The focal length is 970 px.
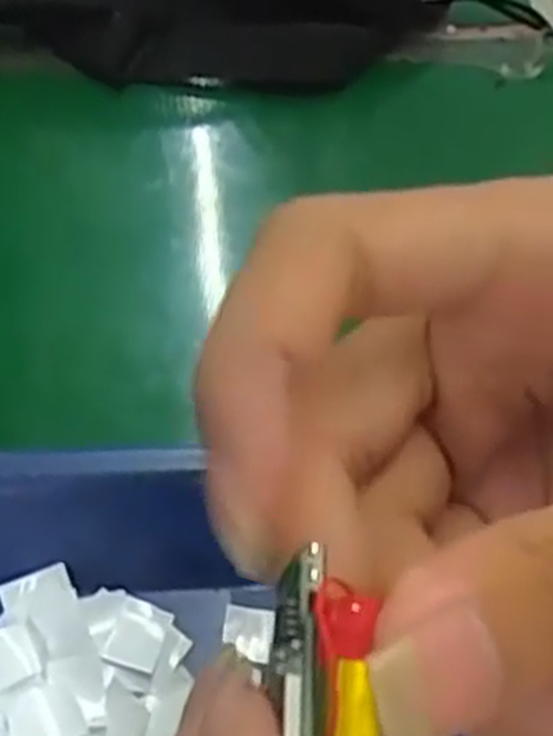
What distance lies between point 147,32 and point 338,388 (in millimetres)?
300

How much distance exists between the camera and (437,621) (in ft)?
0.395

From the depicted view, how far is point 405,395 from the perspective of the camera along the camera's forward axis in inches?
6.32

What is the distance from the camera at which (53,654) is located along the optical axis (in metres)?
0.266

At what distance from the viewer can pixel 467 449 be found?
0.563 feet

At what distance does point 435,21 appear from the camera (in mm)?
441

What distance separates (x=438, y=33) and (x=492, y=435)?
32.2 centimetres

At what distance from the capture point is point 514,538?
13.0 centimetres

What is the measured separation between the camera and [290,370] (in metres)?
0.128

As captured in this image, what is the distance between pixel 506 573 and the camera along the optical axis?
0.416 feet

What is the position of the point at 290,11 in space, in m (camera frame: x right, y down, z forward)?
(0.006, -0.152, 0.408)

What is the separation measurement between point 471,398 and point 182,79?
0.287 metres

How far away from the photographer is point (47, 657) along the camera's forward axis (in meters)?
0.266

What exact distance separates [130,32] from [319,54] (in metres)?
0.082

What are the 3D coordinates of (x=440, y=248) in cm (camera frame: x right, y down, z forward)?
(2.4, -1.7, 14.3)

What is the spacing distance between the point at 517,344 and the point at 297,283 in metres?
0.044

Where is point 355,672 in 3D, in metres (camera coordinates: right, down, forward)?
(0.009, 0.037, 0.122)

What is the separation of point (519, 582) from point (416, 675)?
0.019m
